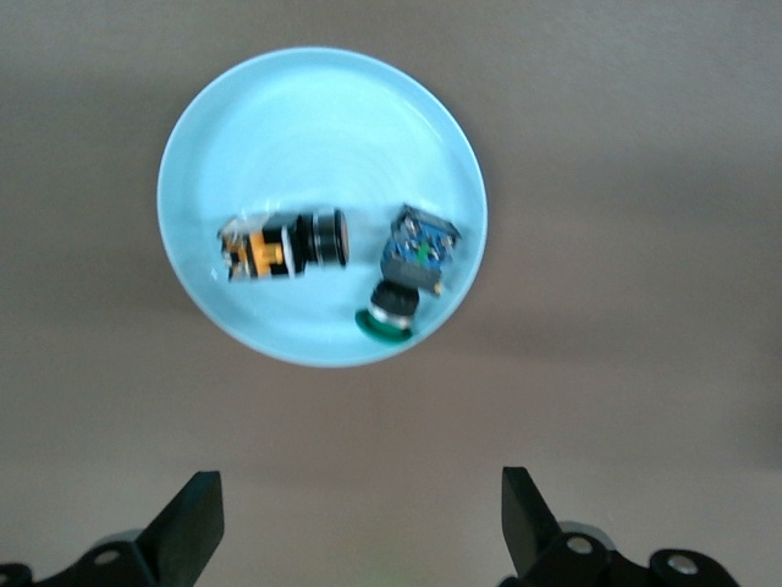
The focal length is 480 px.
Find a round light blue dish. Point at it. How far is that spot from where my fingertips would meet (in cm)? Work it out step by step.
Where the fingertips would meet: pixel (365, 478), depth ≈ 16.4 cm
Round light blue dish: pixel (306, 129), depth ≈ 26.2 cm
Ahead = object depth - fingertip depth = 26.2 - 16.4 = 9.8 cm
Right of the fingertips ≈ -3.9 cm
Down from the fingertips ≈ -15.7 cm
Straight-line distance = √(ahead² + right² + down²) = √(9.8² + (-3.9)² + (-15.7)²) = 18.9 cm
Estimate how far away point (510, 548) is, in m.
0.14
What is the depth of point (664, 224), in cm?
29.6
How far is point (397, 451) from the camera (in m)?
0.37
